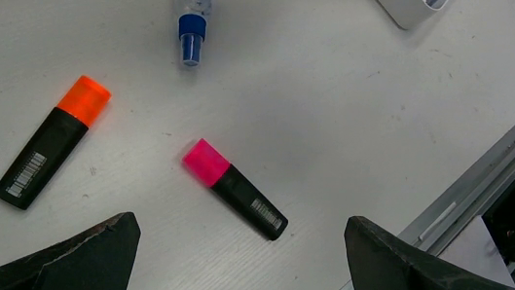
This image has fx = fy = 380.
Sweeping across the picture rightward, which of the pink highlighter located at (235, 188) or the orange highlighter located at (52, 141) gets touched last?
the pink highlighter
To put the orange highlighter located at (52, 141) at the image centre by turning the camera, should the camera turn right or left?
left
